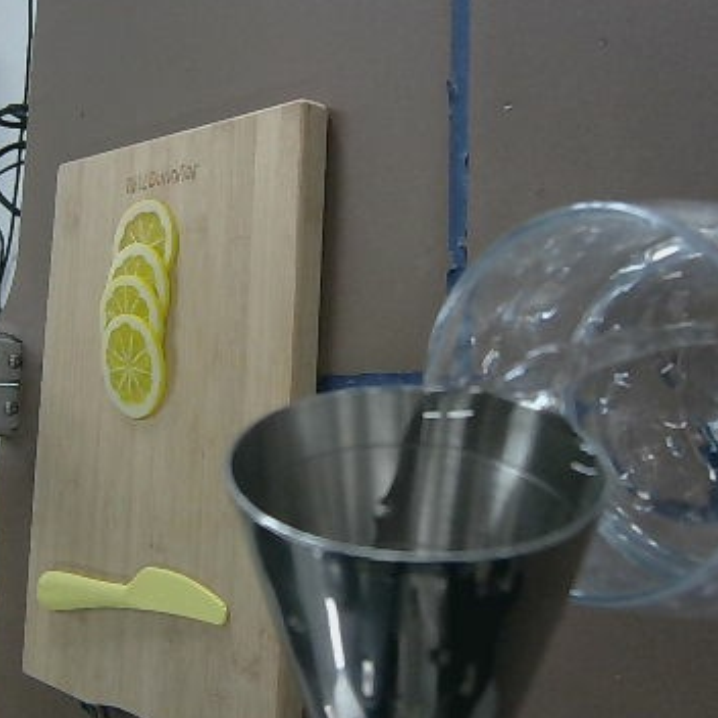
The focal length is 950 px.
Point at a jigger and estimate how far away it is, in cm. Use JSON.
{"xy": [417, 488], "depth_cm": 17.0}
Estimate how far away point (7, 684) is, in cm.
64.0
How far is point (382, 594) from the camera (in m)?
0.128
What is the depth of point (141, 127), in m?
0.603
